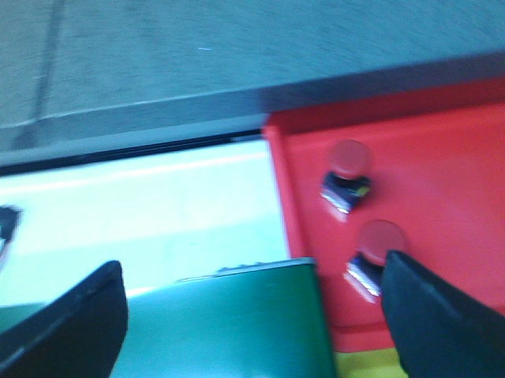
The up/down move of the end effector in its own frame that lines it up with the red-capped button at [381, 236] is 8 centimetres down.
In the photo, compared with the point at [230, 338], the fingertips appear higher.
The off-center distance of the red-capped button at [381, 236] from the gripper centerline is 10 centimetres to the right.
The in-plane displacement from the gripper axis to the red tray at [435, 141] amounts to 20 centimetres to the right and 4 centimetres down.
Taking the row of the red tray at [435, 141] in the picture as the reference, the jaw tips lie below it.
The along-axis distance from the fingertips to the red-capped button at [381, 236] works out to 17 centimetres.
